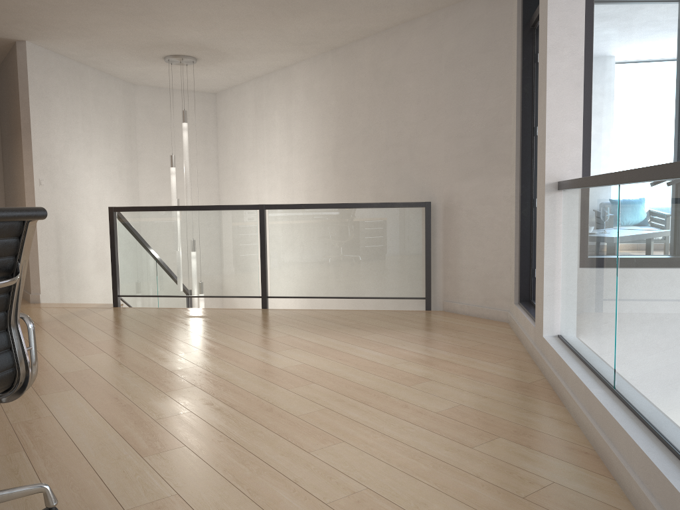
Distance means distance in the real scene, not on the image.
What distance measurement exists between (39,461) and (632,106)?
3.51 metres

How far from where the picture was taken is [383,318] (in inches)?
201

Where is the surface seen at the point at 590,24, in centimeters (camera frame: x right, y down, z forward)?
(140, -129, 330)

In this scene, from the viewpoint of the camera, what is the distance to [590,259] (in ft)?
9.10

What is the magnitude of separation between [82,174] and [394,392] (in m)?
5.38

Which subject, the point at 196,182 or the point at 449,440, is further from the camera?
the point at 196,182

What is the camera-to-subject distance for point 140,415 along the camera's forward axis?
9.21 feet

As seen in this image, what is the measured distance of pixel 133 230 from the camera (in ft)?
19.1

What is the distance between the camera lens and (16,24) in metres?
5.46

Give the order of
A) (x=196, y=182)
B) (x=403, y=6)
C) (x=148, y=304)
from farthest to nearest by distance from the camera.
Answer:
(x=196, y=182) > (x=148, y=304) > (x=403, y=6)

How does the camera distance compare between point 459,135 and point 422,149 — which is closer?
point 459,135

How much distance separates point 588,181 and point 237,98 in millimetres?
6512

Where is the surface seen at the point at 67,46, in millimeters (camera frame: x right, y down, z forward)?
(-2889, -2206, 6241)

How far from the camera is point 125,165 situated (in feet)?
26.1

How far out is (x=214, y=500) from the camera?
1.98 meters

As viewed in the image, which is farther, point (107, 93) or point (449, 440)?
point (107, 93)

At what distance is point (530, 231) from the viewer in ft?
14.6

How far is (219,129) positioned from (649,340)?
7.78 meters

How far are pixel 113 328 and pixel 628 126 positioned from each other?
4.05m

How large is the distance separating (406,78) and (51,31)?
3.46 metres

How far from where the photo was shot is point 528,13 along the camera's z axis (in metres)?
4.33

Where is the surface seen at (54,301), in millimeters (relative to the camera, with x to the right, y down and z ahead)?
(-3122, 511, 6432)

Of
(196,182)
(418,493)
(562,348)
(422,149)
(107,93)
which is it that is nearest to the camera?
(418,493)
